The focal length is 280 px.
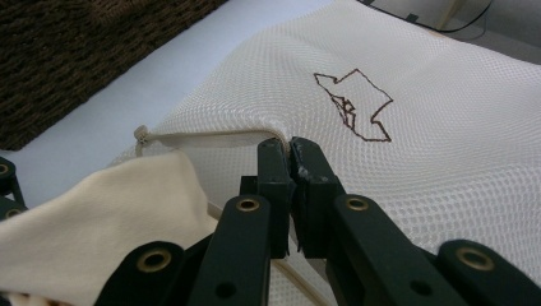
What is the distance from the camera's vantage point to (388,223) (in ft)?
0.213

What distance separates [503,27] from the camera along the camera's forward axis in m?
1.145

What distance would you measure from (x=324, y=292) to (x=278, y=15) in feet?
1.057

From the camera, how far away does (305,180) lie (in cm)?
8.1

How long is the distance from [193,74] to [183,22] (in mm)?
84

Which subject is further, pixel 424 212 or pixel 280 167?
pixel 424 212

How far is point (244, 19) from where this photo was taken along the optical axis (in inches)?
14.12

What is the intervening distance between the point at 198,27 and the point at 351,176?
291mm

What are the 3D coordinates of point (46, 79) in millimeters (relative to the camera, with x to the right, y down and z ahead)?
(-212, -69, 261)

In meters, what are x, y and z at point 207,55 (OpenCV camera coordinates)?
(-0.074, -0.115, 0.327)

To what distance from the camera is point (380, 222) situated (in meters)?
0.065

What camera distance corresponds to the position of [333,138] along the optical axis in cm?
19.5

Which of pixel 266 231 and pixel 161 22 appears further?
pixel 161 22

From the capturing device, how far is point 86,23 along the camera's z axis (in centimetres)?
26.0

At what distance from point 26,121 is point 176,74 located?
15.0cm

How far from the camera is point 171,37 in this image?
1.127 feet

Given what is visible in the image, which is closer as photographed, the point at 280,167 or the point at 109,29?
the point at 280,167

